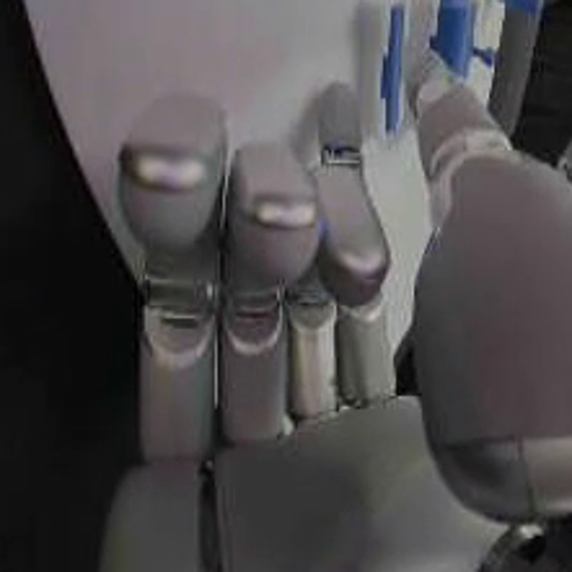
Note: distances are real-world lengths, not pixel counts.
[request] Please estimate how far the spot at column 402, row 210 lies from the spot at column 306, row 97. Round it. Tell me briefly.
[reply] I'd say 13cm.
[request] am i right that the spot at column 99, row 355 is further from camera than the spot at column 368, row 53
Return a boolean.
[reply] False
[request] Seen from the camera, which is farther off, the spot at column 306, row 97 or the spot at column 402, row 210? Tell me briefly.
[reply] The more distant is the spot at column 402, row 210.
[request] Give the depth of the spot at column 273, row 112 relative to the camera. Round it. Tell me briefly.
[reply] Roughly 12cm.
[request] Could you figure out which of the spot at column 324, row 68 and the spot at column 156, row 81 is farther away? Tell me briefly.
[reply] The spot at column 324, row 68 is farther.
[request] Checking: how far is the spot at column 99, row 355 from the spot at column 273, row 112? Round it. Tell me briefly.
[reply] Around 9cm, point to point.
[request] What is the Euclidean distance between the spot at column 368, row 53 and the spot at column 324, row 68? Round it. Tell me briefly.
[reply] About 3cm.
